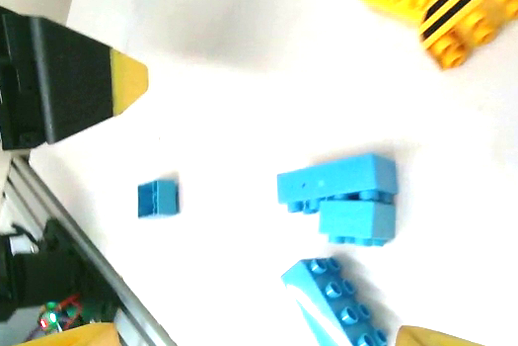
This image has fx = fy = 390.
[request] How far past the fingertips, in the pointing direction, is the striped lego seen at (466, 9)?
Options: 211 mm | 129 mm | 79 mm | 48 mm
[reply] 129 mm
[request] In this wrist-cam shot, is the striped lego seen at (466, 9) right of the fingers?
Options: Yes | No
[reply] Yes
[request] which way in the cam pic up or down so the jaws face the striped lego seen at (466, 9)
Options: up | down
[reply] up
